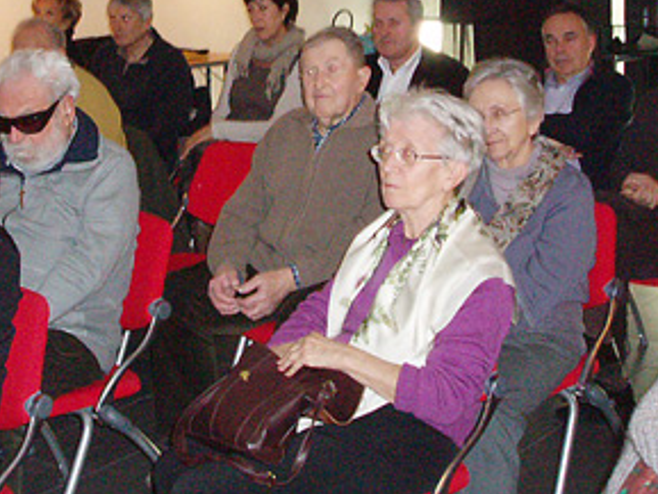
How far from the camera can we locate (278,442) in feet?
8.78

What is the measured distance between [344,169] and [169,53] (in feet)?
9.44

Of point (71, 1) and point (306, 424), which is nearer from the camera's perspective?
point (306, 424)

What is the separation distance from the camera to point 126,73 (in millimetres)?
6569

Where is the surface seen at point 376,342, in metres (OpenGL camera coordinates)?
(0.11, -0.22, -2.93)

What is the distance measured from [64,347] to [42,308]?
0.60 m

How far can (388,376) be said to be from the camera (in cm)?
278

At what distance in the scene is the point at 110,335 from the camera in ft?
11.5

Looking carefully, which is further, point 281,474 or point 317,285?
point 317,285

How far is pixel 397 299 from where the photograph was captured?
2.93 meters

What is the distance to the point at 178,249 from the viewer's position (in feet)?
16.3

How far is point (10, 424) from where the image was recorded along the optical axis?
2.88 metres

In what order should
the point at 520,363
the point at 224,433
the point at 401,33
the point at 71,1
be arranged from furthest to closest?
the point at 71,1 > the point at 401,33 > the point at 520,363 > the point at 224,433

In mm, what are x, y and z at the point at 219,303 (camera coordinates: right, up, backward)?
(-329, -171, -3818)

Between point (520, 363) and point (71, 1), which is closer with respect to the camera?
point (520, 363)

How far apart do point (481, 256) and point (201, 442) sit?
29.4 inches

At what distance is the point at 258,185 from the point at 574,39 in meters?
2.00

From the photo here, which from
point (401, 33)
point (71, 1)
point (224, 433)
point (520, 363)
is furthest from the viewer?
point (71, 1)

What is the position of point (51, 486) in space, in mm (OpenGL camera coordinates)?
(-889, -766, -4052)

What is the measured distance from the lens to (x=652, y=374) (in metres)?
5.15

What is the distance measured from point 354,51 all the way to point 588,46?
185 cm

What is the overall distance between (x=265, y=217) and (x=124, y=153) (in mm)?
621

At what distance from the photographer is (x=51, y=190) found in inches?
142
